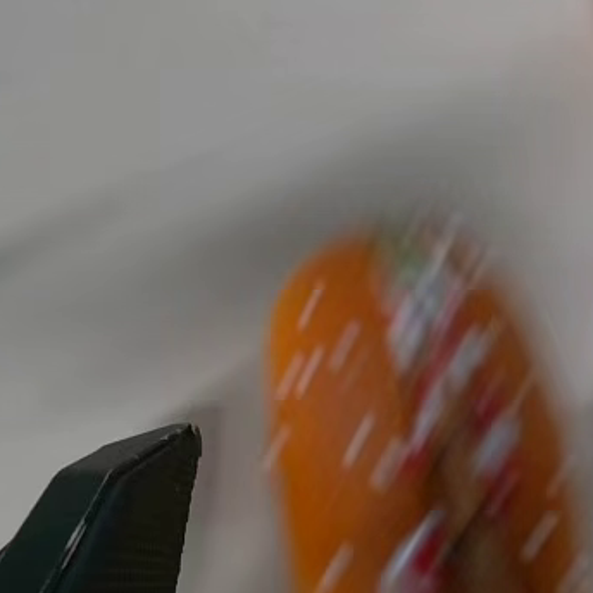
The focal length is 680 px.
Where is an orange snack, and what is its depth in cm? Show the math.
Pixel: (418, 454)
Opposite edges: (287, 522), (562, 465)
Size in the image = √((562 - 287)² + (522 - 465)²) = 281 px
Physical size ≈ 4.1 cm
Distance from the camera = focal length × physical size / size in the image = 680 × 4.1 / 281 = 9.9 cm
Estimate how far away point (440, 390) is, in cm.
9.9
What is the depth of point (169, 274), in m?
0.12
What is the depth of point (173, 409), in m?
0.11
